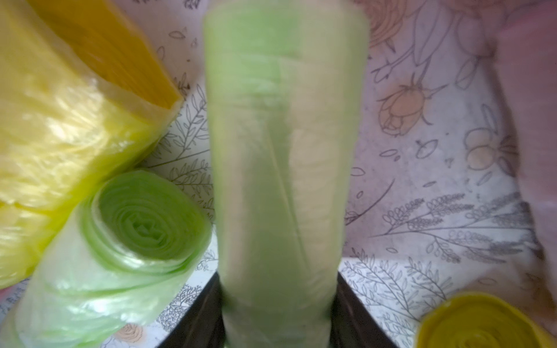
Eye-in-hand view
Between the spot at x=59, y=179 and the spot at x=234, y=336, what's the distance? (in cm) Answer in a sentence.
The segment joining the spot at x=59, y=179 and the spot at x=234, y=336 has a length of 8.7 cm.
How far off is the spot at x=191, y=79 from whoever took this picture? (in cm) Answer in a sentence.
The distance from the camera to the spot at x=191, y=79 is 9.4 cm.
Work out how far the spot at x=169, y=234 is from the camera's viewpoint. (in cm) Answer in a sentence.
From the lens, the spot at x=169, y=234 is about 9.1 cm away.
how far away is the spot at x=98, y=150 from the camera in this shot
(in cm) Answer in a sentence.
The estimated depth of the spot at x=98, y=150 from the camera is 7.0 cm.
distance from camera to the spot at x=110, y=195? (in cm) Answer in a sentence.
From where the picture was taken, the spot at x=110, y=195 is about 8.2 cm away.
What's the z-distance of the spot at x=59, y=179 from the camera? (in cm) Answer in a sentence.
The range from the camera to the spot at x=59, y=179 is 7.4 cm.
